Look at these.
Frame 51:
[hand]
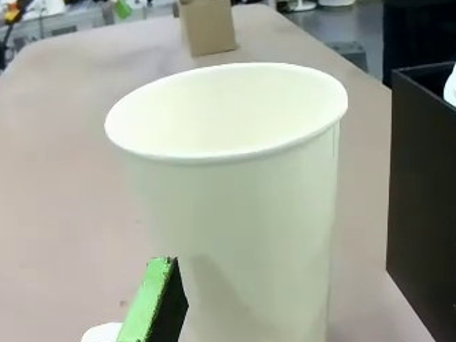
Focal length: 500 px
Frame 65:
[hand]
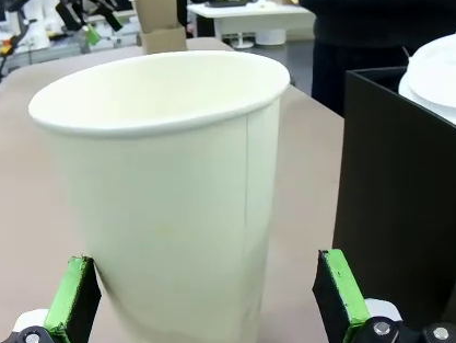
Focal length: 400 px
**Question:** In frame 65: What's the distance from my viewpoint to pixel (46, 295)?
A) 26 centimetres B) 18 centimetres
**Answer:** A)

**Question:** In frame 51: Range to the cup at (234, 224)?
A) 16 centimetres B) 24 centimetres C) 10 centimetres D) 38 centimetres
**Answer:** A)

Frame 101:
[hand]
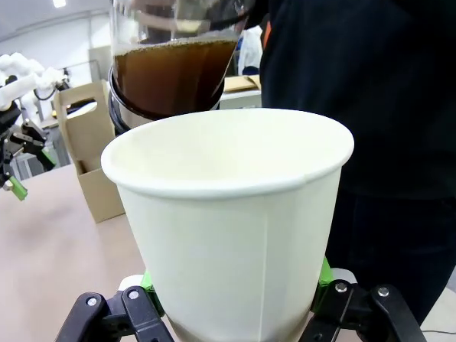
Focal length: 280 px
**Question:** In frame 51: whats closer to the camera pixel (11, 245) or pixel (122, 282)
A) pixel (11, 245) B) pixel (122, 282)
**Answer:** B)

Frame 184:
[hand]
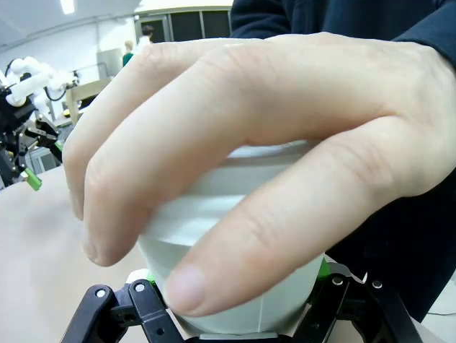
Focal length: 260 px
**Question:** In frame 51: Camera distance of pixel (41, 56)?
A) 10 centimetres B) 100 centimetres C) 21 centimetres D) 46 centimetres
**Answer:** B)

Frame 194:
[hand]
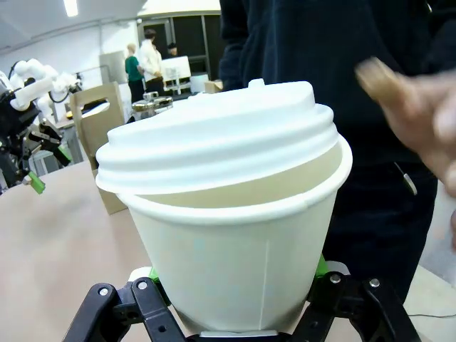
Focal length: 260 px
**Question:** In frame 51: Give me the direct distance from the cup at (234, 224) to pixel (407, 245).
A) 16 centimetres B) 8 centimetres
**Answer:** A)

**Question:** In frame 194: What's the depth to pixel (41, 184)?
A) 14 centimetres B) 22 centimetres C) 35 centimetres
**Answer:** C)

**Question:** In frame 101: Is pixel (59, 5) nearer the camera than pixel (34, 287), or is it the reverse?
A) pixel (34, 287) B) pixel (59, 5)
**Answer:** A)

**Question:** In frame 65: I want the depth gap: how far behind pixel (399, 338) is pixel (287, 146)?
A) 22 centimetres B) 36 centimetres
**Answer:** B)

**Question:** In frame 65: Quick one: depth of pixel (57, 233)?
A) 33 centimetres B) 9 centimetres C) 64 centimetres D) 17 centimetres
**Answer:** A)

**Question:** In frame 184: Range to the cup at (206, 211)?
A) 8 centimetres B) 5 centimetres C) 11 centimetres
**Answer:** A)

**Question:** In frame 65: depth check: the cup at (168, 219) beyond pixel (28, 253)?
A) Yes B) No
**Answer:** B)

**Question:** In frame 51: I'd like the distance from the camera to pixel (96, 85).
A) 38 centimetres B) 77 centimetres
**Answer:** B)

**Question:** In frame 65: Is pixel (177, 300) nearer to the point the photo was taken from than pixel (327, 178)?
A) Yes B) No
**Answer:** A)

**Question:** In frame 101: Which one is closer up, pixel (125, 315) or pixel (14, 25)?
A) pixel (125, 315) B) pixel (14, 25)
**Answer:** A)

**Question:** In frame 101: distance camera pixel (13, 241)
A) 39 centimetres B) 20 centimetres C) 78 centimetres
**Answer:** A)

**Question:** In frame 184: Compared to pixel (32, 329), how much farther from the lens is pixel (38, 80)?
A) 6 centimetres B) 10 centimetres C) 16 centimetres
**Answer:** B)

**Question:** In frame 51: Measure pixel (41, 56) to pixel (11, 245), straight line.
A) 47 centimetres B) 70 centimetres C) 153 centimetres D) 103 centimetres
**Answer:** B)

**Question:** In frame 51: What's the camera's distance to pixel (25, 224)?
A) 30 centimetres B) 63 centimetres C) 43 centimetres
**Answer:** C)

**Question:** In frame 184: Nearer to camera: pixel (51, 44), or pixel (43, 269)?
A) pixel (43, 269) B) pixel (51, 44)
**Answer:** A)

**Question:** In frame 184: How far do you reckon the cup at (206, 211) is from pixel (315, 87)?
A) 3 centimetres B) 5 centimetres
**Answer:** B)

